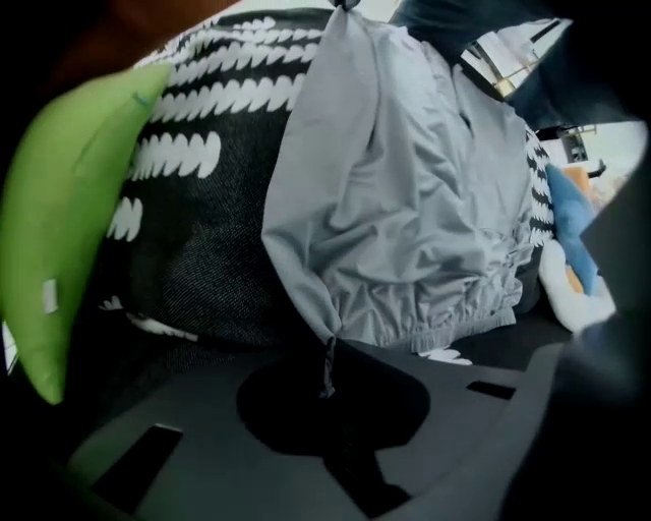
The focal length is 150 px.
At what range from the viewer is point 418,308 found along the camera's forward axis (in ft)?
0.465

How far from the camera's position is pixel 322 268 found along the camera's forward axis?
0.420 ft

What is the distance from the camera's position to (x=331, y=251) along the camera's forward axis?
12.6 cm

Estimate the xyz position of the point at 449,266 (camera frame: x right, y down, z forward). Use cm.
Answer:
(13.6, 0.5, 14.2)

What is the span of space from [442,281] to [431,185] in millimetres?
104

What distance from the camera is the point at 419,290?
0.144 metres

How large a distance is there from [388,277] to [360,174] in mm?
97

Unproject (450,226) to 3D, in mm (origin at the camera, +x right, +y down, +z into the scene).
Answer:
(137, -38, 139)

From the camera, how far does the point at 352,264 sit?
12.7 centimetres

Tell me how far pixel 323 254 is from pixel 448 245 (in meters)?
0.134

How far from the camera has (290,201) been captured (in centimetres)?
11.5

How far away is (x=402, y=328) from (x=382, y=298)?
4.0 cm

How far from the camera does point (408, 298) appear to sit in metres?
0.140

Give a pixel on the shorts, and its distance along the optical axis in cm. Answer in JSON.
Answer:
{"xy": [407, 224], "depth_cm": 13.3}

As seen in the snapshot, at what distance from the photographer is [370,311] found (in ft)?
0.433
